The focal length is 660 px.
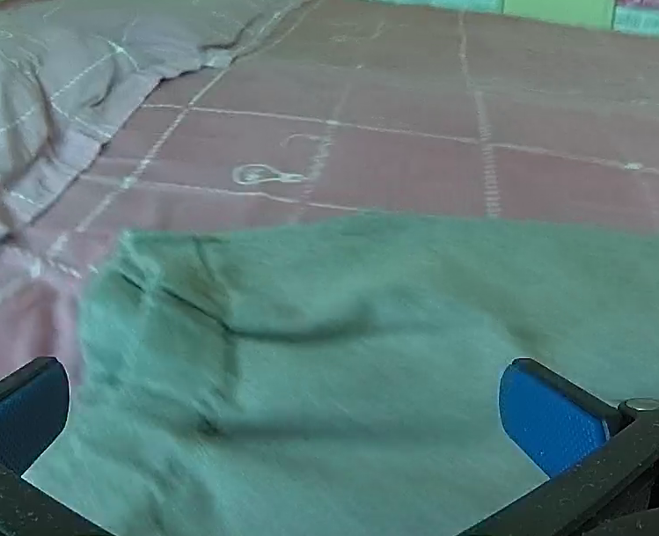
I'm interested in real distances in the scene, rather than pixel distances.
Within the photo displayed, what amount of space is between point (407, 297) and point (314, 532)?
15.2cm

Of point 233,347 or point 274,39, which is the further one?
point 274,39

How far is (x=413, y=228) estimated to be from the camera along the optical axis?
439mm

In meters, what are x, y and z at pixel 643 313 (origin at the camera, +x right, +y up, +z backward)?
(0.188, -0.030, -0.366)

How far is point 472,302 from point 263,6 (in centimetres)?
96.7

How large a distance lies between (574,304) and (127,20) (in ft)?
2.255

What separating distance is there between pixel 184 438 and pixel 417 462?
0.094 meters

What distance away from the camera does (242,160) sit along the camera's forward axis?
0.545 meters

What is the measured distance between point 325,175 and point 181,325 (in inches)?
10.34

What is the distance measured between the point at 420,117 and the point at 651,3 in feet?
4.908

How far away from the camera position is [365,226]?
17.15 inches

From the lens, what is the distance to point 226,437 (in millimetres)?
259

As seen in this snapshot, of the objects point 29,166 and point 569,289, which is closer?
point 569,289

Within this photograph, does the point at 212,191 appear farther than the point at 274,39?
No

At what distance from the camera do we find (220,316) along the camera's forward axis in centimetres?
31.6

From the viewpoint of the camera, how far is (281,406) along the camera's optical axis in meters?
0.279

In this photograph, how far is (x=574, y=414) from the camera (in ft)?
0.362

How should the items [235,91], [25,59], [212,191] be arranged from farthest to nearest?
[235,91], [25,59], [212,191]

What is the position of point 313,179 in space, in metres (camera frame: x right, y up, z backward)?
(-0.012, 0.069, -0.521)

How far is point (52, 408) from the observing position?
0.122 m

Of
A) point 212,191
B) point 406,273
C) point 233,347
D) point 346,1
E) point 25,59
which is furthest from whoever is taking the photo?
point 346,1

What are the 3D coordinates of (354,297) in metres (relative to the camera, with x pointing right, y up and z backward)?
(0.013, -0.015, -0.343)

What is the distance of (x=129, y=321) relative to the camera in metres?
0.291
